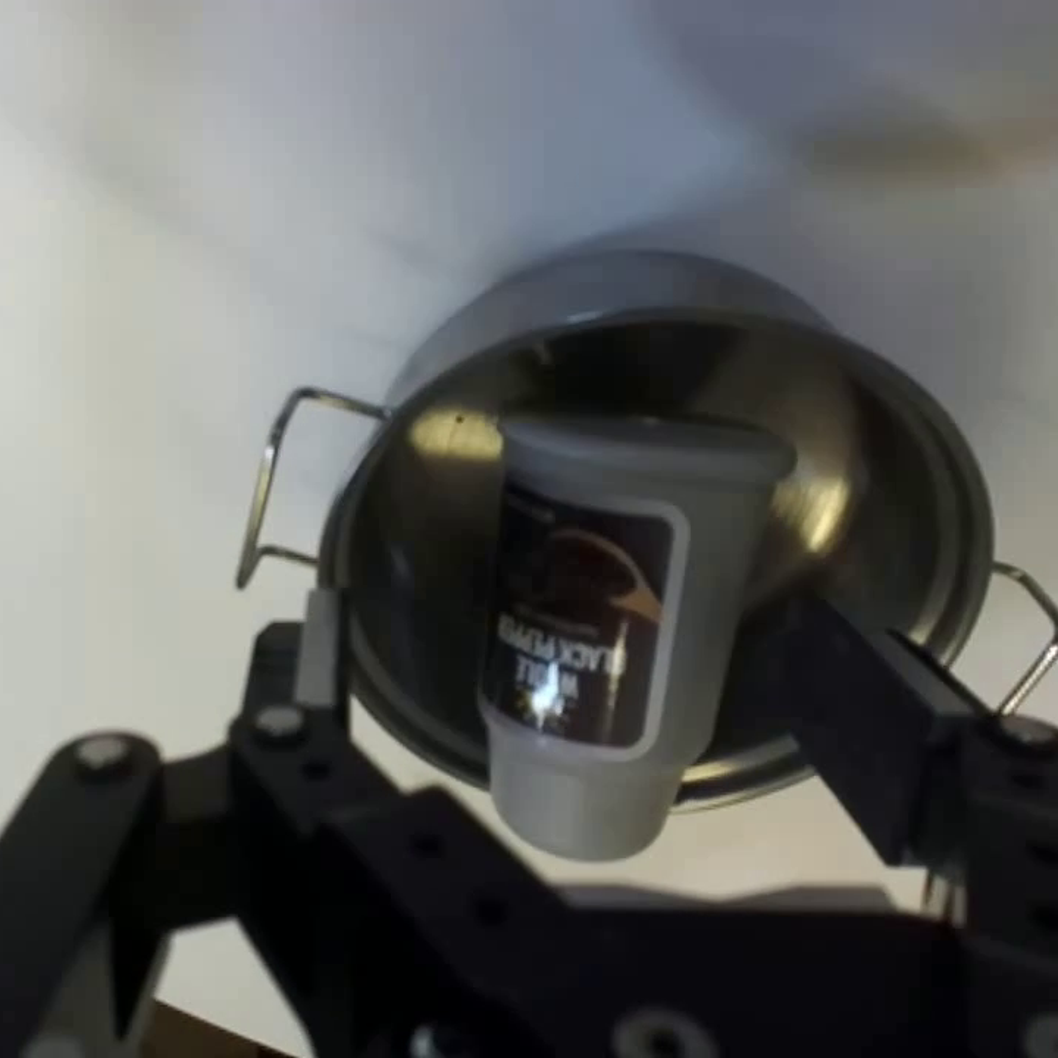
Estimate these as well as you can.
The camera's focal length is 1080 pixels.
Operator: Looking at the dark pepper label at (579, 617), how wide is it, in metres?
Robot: around 0.026 metres
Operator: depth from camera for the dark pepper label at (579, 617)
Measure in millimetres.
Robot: around 159 millimetres
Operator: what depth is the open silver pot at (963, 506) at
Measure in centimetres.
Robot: around 15.0 centimetres
